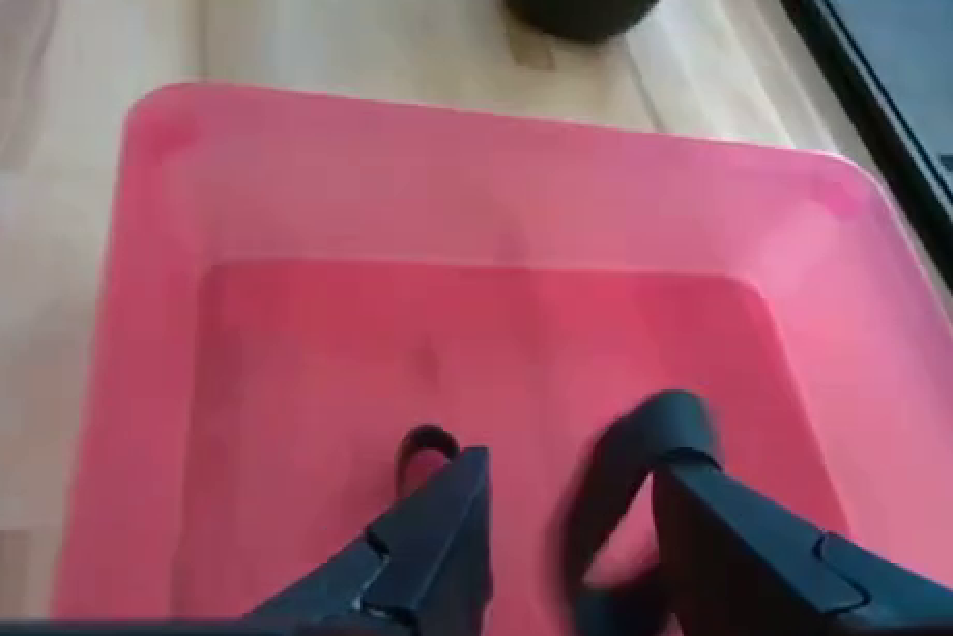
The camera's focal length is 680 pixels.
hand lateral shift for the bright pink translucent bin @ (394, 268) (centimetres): 5.9 to the left
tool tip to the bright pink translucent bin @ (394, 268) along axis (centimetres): 15.7
